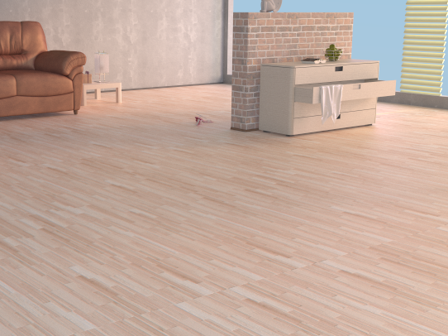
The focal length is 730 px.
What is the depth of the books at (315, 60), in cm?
662.4
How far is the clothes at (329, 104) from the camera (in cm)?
630.8
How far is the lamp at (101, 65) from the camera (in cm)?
881.1
